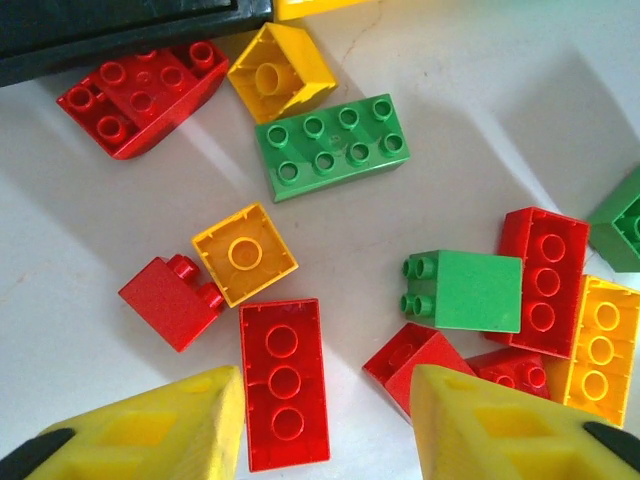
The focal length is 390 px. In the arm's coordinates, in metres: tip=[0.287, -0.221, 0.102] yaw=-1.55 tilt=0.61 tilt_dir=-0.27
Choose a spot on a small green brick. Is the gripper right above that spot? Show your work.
Small green brick: at (321, 149)
Going straight down, the gripper lands at: (295, 348)
Error right in the picture ≈ 0.011 m
Error up in the picture ≈ 0.082 m
Picture right, in the arm's axes = (cos(yaw), sin(yaw)) = (cos(-1.55), sin(-1.55)) = (0.021, -1.000)
Picture up, in the arm's axes = (-sin(yaw), cos(yaw)) = (1.000, 0.021)
Move = error right · picture right + error up · picture up = 0.011 · (0.021, -1.000) + 0.082 · (1.000, 0.021) = (0.082, -0.009) m
New position = tip + move = (0.287, -0.221) + (0.082, -0.009) = (0.369, -0.230) m
Length of the move = √(0.082² + (-0.009)²) = 0.082 m
Lined up (within 0.02 m)? 0.082 ≥ 0.02, so no
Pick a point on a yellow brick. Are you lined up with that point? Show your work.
Yellow brick: at (281, 77)
Going straight down, the gripper lands at: (295, 348)
Error right in the picture ≈ -0.006 m
Error up in the picture ≈ 0.111 m
Picture right, in the arm's axes = (cos(yaw), sin(yaw)) = (cos(-1.55), sin(-1.55)) = (0.021, -1.000)
Picture up, in the arm's axes = (-sin(yaw), cos(yaw)) = (1.000, 0.021)
Move = error right · picture right + error up · picture up = -0.006 · (0.021, -1.000) + 0.111 · (1.000, 0.021) = (0.111, 0.008) m
New position = tip + move = (0.287, -0.221) + (0.111, 0.008) = (0.398, -0.213) m
Length of the move = √(0.111² + 0.008²) = 0.111 m
Lined up (within 0.02 m)? 0.111 ≥ 0.02, so no
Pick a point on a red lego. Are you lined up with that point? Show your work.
Red lego: at (130, 104)
Going straight down, the gripper lands at: (295, 348)
Error right in the picture ≈ -0.066 m
Error up in the picture ≈ 0.096 m
Picture right, in the arm's axes = (cos(yaw), sin(yaw)) = (cos(-1.55), sin(-1.55)) = (0.021, -1.000)
Picture up, in the arm's axes = (-sin(yaw), cos(yaw)) = (1.000, 0.021)
Move = error right · picture right + error up · picture up = -0.066 · (0.021, -1.000) + 0.096 · (1.000, 0.021) = (0.095, 0.068) m
New position = tip + move = (0.287, -0.221) + (0.095, 0.068) = (0.382, -0.153) m
Length of the move = √(0.095² + 0.068²) = 0.117 m
Lined up (within 0.02 m)? 0.117 ≥ 0.02, so no
